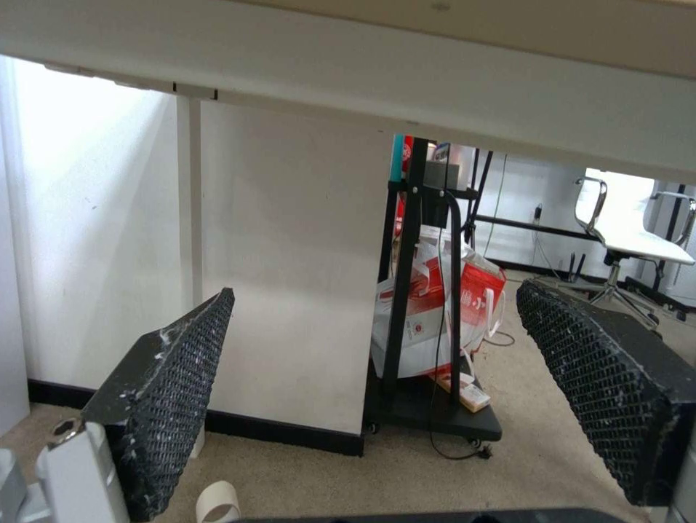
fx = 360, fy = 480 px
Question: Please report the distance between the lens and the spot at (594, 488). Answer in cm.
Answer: Estimated at 103.0 cm.

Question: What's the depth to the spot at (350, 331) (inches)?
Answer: The spot at (350, 331) sits about 35.8 in away.

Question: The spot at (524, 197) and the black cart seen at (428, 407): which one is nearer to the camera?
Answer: The closer one is the black cart seen at (428, 407).

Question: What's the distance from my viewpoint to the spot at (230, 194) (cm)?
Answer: Approximately 84.1 cm.

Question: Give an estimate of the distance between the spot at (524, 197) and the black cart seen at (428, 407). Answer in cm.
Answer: Just about 226.2 cm.

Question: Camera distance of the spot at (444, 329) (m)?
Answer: Around 1.077 m.

